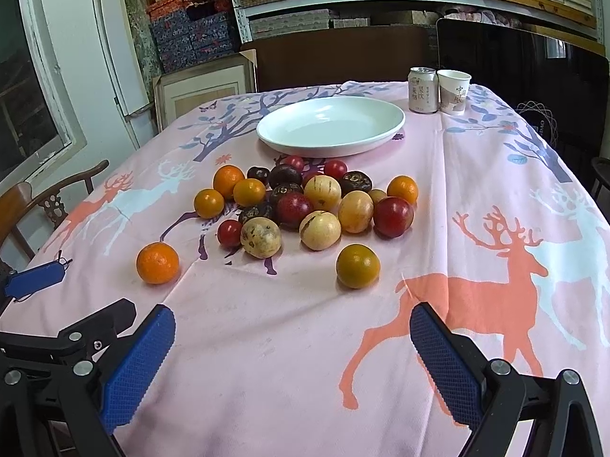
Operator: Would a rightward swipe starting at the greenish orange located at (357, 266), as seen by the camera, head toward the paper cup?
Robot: Yes
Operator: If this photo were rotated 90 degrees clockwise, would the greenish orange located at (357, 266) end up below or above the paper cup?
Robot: Above
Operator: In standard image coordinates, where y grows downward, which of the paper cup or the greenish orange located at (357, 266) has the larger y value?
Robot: The greenish orange
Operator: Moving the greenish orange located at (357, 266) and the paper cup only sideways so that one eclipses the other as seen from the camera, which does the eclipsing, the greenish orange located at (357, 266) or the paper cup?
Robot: The greenish orange
